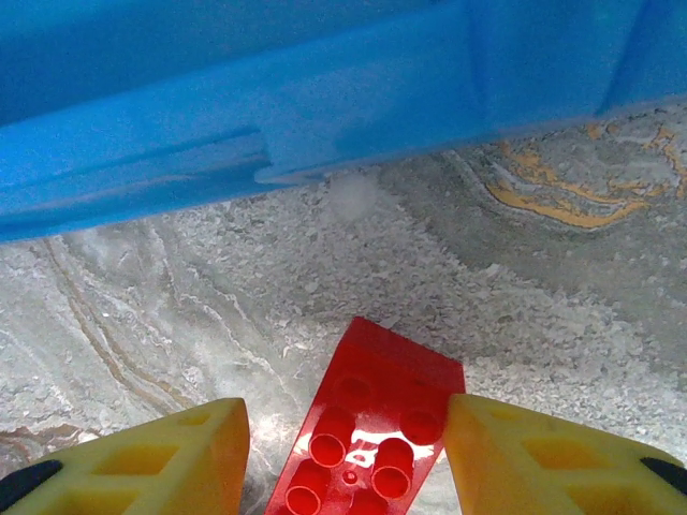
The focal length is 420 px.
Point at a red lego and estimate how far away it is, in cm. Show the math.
Position in the image: (368, 445)
Edge pixels: (308, 413), (430, 467)
Size in pixels = √((430 − 308)² + (467 − 413)²) = 133 px
True size ≈ 3.1 cm
Depth = focal length × true size / size in pixels = 420 × 3.1 / 133 = 9.8 cm
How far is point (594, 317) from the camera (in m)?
0.101
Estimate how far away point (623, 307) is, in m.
0.099
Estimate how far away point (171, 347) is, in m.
0.128
